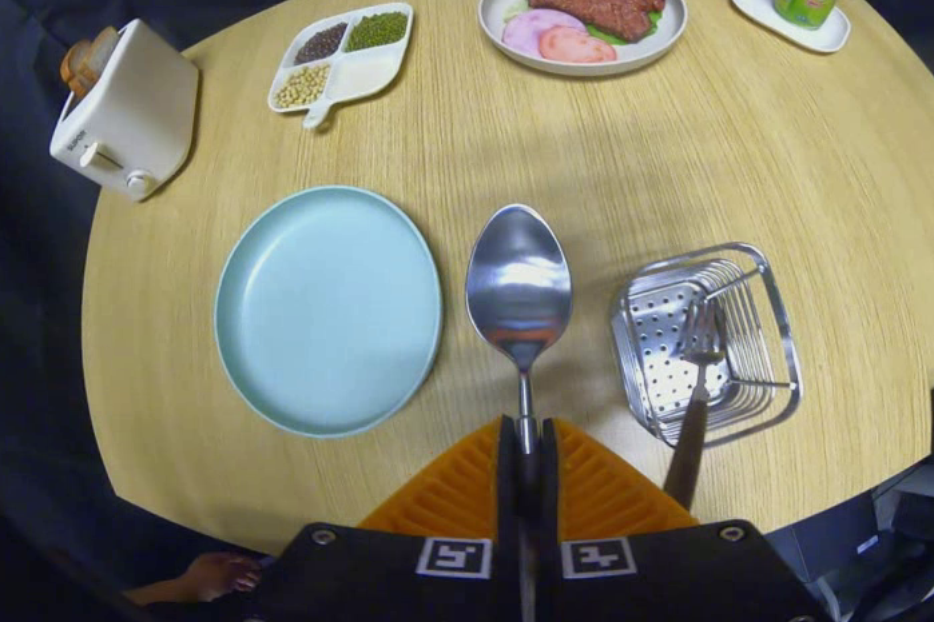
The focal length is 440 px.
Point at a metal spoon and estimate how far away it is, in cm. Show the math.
Location: (515, 278)
Endpoints: (477, 329), (564, 329)
Size in the image = 564 - 477 = 87 px
Physical size ≈ 3.0 cm
Distance = focal length * physical size / size in the image = 440 * 3.0 / 87 = 15.2 cm
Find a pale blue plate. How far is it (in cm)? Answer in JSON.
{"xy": [332, 284], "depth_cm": 31.4}
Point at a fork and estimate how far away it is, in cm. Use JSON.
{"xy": [699, 345], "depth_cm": 27.2}
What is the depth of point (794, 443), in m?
0.241
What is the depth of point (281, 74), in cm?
40.4
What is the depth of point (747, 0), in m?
0.366
